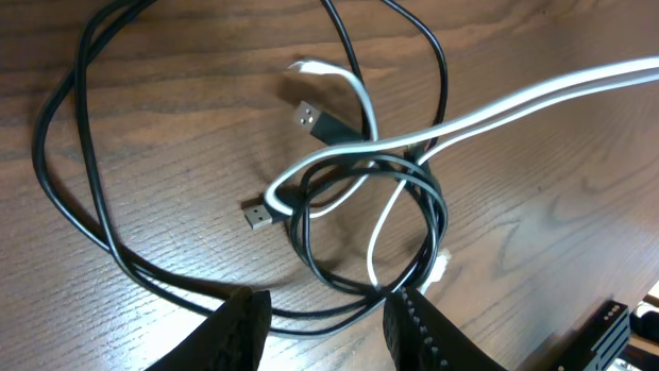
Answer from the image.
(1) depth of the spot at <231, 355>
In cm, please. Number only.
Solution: 7.5
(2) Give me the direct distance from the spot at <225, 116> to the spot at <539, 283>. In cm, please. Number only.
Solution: 38.0
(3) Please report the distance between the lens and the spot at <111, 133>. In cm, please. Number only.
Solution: 16.9
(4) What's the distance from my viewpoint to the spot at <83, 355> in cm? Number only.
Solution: 17.4
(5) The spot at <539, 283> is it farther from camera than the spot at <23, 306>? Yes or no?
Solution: Yes.
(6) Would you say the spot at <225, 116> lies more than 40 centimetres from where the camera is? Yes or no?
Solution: No.
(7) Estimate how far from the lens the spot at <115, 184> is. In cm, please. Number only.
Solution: 17.2
